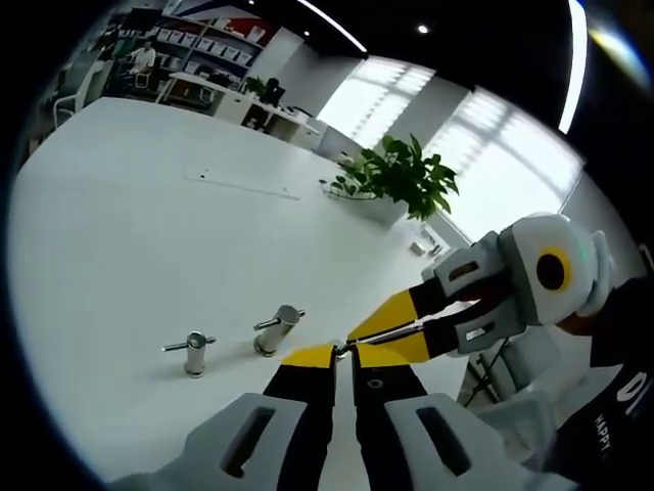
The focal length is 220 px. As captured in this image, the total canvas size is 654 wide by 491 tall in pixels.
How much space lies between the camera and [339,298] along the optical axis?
13.22 inches

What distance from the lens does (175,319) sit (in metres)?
0.153

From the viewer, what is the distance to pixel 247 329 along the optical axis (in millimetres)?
201

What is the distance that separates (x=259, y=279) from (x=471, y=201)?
2.476 m

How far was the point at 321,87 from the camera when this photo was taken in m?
3.940

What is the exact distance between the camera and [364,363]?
8.5 centimetres

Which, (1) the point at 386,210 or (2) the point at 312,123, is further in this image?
(2) the point at 312,123

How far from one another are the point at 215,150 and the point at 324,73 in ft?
17.308

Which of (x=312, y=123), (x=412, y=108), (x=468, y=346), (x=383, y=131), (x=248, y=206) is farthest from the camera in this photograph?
(x=312, y=123)

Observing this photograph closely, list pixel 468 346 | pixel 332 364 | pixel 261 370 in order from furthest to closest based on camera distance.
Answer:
pixel 261 370
pixel 468 346
pixel 332 364

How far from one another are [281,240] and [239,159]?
328 mm

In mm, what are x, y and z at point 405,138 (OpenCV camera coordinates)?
(892, -1508, 2594)

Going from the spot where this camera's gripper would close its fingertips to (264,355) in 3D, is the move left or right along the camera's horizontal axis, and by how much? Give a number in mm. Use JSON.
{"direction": "left", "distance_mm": 80}

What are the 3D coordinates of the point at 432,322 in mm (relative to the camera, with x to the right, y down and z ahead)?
(60, 47, 125)

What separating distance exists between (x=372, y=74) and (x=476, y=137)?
2.554 m

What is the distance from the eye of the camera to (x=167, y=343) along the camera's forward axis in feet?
0.430

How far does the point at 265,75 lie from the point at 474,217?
17.336ft

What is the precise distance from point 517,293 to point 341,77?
16.755 ft

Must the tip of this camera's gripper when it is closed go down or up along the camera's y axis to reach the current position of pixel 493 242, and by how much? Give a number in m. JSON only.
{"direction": "up", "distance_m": 0.063}

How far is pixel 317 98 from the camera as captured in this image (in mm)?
3972

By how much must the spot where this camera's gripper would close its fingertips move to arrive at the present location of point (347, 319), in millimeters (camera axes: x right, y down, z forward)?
(8, 46, 193)

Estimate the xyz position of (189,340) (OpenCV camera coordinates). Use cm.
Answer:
(-9.5, 5.7, 10.3)

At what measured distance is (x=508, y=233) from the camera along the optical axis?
116mm

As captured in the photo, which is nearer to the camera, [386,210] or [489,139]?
[386,210]

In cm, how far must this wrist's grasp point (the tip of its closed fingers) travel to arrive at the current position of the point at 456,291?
7.9

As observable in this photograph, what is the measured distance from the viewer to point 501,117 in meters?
1.734

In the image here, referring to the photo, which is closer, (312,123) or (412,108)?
(412,108)
